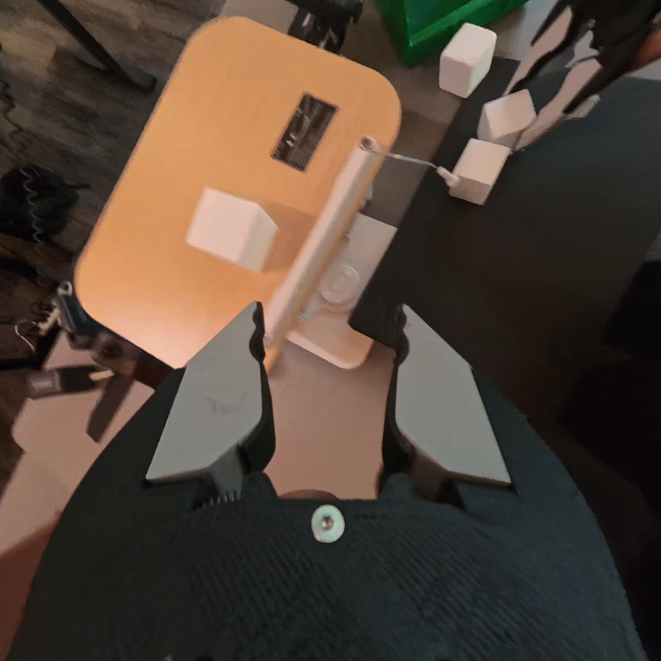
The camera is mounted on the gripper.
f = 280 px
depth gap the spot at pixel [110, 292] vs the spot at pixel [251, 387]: 21 cm
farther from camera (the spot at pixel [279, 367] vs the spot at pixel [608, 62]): the spot at pixel [279, 367]
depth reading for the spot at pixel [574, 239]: 35 cm
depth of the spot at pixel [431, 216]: 40 cm
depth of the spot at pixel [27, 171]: 123 cm
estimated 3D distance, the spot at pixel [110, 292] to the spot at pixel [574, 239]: 55 cm
